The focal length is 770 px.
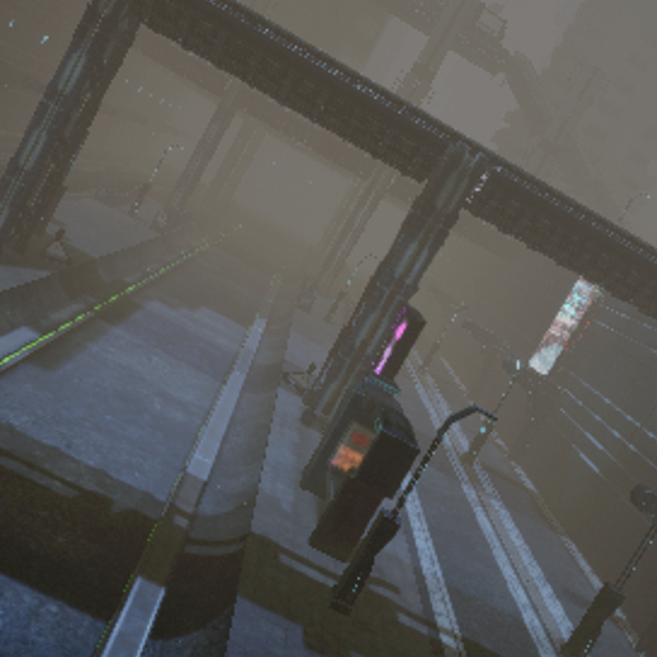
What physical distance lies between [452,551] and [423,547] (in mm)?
1457

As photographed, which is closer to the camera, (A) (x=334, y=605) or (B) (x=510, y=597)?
(A) (x=334, y=605)

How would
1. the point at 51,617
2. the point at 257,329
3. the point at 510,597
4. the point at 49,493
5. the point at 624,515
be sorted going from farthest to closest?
the point at 257,329
the point at 624,515
the point at 510,597
the point at 49,493
the point at 51,617

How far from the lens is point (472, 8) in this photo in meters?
69.2

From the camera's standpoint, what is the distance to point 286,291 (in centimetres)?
6297

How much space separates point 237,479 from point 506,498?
1587 cm

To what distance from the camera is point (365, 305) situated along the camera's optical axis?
2978 centimetres

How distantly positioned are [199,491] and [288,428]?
7.67 metres

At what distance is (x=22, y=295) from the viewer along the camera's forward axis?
27897mm

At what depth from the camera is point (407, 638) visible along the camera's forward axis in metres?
18.5

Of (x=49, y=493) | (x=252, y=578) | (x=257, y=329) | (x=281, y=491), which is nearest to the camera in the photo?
(x=252, y=578)

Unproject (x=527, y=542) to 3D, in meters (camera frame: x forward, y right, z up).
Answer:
(30.54, 7.93, -8.35)

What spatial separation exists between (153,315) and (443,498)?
1624 centimetres

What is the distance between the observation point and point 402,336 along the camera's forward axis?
24794mm

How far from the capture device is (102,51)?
26897mm

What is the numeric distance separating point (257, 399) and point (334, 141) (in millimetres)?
34019

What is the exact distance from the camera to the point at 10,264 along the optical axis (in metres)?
29.2

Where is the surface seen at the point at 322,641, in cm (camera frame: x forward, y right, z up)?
(1657, -8, -651)

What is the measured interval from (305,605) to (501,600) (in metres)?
8.65

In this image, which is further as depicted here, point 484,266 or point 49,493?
point 484,266

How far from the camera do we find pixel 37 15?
5236 centimetres

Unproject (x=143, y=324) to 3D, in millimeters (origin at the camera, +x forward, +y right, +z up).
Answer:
(34848, -8117, 249)
